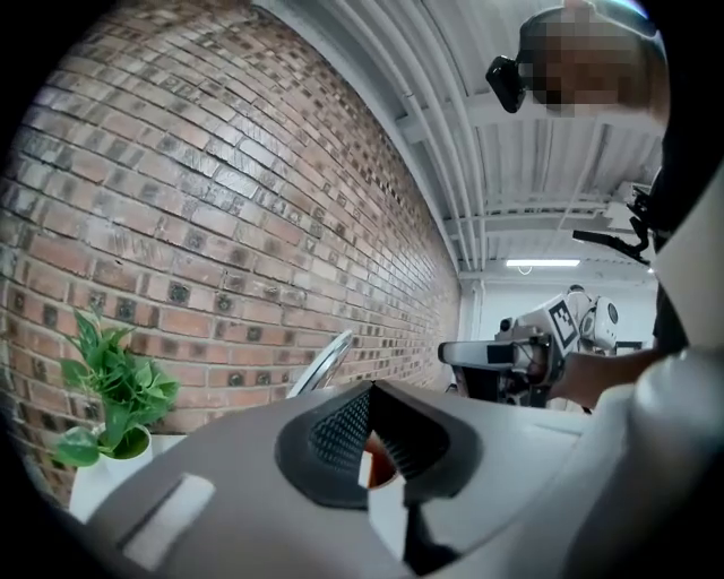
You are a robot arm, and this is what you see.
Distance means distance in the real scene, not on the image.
The straight-line distance between point [497, 325] and point [265, 402] is 389.3 cm.
Point [497, 325] sits 291.9 cm from the camera.
Relative to the camera, point [475, 170] sits at a depth of 111.0 cm.
From where the picture was taken, point [252, 356] is about 39.0 cm away.
The distance from the camera to point [470, 241] is 211.5 cm.
distance from point [231, 189] to point [463, 293] is roughly 415.9 cm
